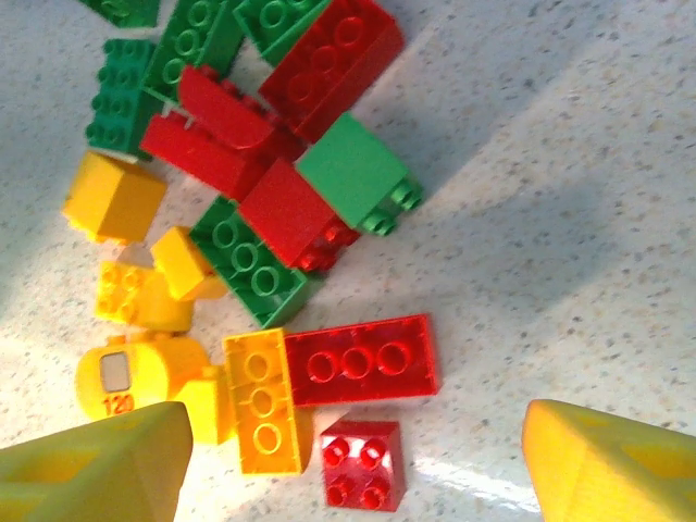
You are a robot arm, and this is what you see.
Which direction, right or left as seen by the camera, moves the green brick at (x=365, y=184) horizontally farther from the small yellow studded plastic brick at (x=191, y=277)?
Right

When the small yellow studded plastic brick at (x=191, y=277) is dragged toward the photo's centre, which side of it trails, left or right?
Left

